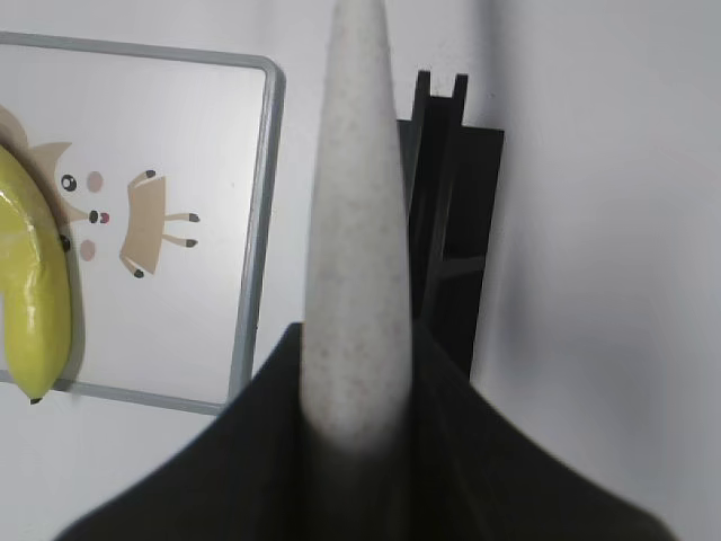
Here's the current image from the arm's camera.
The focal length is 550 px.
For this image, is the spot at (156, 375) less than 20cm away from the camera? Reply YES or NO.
NO
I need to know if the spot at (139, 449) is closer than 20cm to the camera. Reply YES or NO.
NO
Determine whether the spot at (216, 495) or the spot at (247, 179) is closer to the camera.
The spot at (216, 495)
